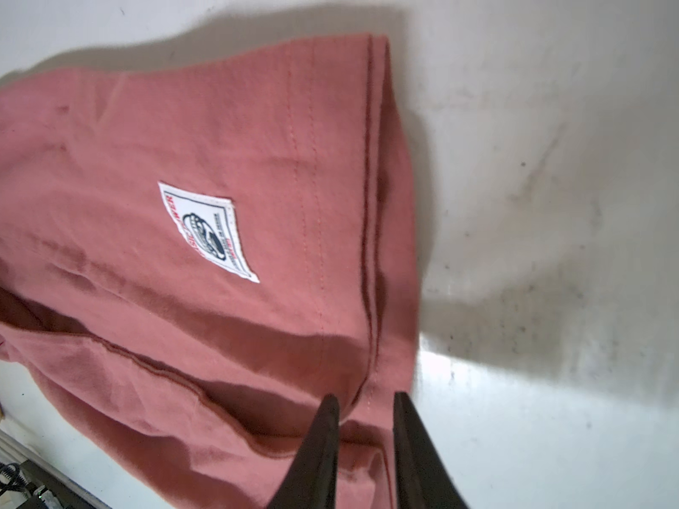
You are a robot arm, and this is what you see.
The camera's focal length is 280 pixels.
Query: Q: in the tool frame, how should the end effector translate to align with the white label at pixel [209, 233]?
Result: Move 6 centimeters left and 4 centimeters up.
Query: Along the viewing direction, how far away is the white label at pixel [209, 233]?
Result: Roughly 12 centimeters from the viewpoint.
